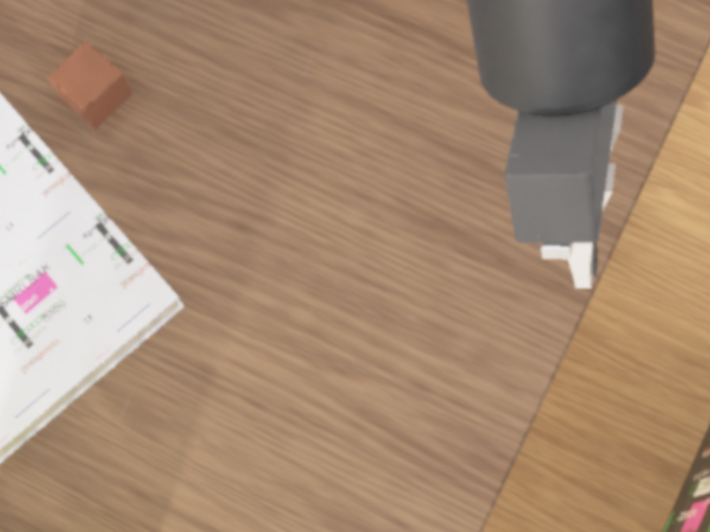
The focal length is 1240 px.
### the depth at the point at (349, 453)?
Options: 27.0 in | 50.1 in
27.0 in

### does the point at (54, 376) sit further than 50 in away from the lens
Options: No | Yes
No

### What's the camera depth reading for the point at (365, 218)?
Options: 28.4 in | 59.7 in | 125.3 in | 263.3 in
28.4 in

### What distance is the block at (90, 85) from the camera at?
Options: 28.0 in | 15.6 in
28.0 in

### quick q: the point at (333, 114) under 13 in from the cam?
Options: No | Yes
No

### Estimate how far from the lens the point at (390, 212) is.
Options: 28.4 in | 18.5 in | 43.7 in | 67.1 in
28.4 in

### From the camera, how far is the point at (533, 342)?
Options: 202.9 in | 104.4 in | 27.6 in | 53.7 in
27.6 in

